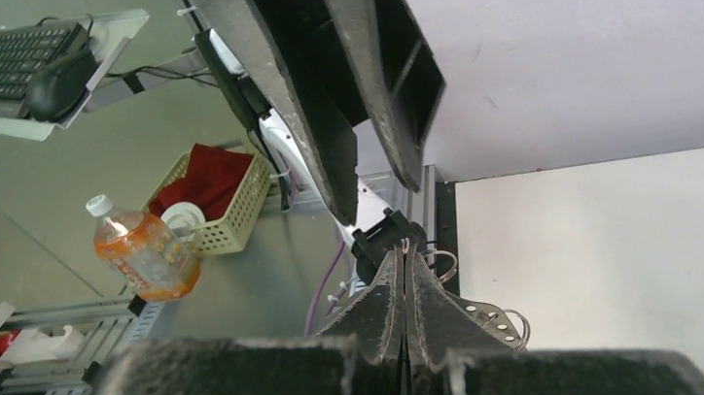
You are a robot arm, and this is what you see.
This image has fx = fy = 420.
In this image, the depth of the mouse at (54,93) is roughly 45 cm.
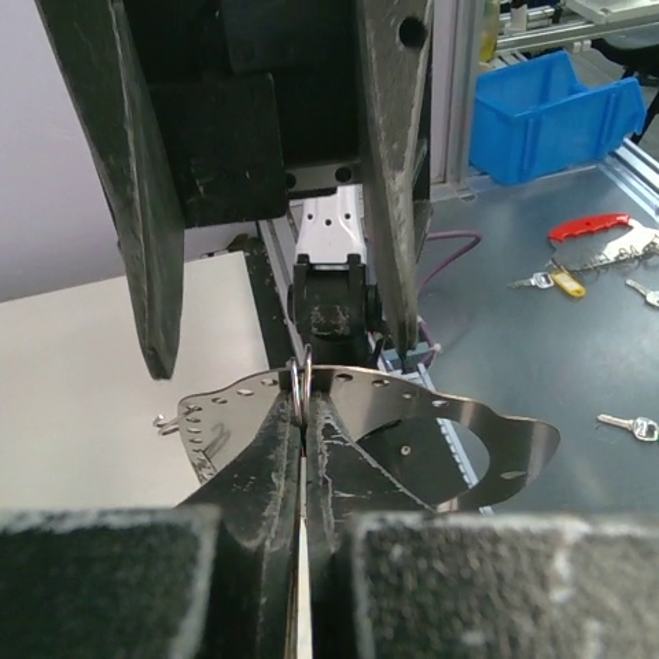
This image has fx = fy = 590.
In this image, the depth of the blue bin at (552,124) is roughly 80 cm.
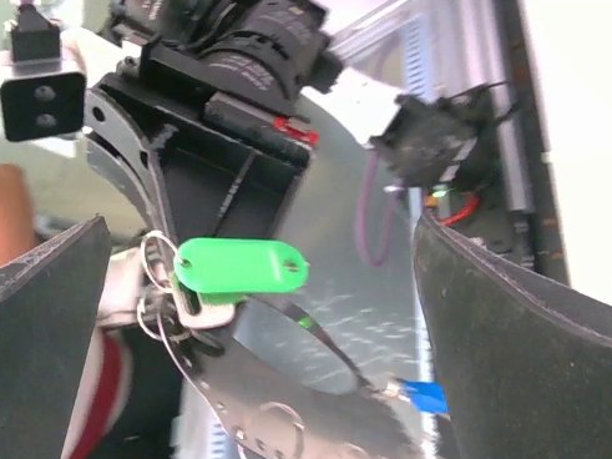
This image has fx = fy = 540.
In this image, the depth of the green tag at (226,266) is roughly 19 cm.
